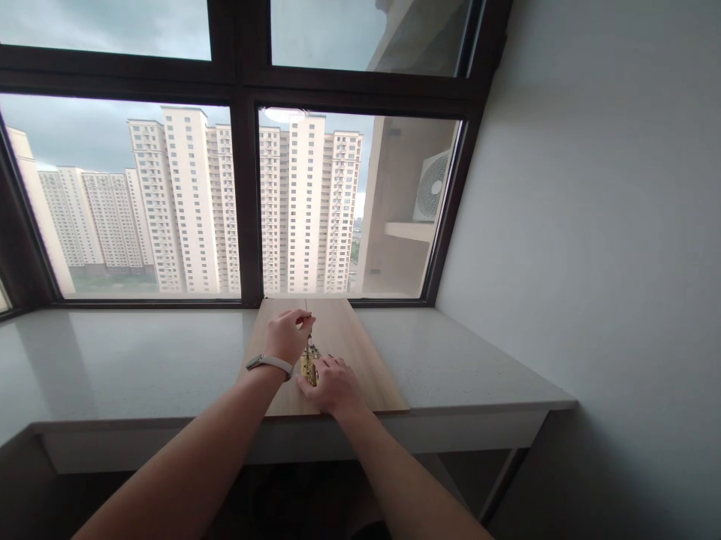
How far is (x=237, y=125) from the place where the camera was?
63.2cm

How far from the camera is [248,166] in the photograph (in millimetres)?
677

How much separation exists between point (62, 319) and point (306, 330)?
1.170m

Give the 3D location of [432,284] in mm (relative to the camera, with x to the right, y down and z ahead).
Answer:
(284, 80, 1048)

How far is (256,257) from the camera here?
31.35 inches

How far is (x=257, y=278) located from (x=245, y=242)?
0.181 m

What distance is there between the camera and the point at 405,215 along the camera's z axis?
180.9 cm

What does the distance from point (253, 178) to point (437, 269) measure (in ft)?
2.690

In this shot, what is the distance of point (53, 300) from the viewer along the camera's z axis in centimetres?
69.1

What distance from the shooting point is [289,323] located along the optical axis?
406 millimetres

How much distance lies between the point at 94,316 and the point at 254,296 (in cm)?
71.6

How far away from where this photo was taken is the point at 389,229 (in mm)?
1862

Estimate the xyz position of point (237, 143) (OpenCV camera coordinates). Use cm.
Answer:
(-37.0, -51.6, 64.7)

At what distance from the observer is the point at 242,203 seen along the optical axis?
712mm

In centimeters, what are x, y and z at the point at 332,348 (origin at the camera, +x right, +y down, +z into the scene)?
(-7.5, 27.3, 61.4)

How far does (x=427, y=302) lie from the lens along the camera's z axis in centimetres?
108.9
